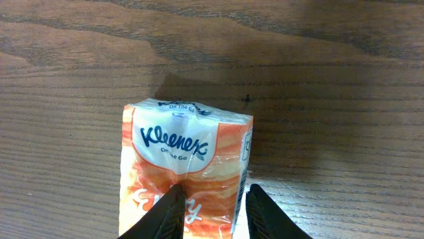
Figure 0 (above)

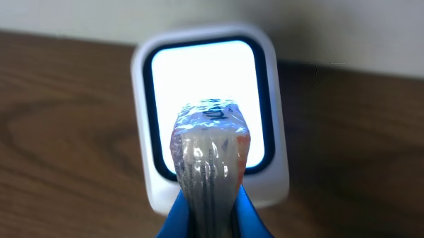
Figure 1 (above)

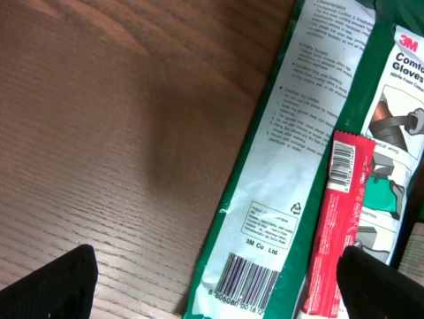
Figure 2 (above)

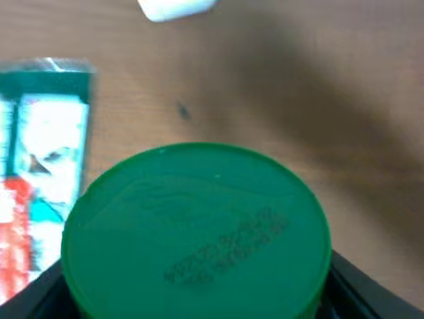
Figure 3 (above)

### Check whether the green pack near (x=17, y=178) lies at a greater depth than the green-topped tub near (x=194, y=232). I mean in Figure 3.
yes

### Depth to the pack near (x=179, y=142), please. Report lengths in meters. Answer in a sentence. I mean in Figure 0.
The camera is 0.081 meters from the pack near (x=179, y=142).

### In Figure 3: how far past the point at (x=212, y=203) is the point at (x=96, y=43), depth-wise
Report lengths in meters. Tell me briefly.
About 0.252 meters.

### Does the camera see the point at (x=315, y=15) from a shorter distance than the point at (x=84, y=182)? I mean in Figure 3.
no

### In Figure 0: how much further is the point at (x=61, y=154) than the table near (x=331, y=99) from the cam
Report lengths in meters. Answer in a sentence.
Depth difference is 0.038 meters.

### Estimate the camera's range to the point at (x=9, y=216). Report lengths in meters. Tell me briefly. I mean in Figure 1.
About 0.195 meters.

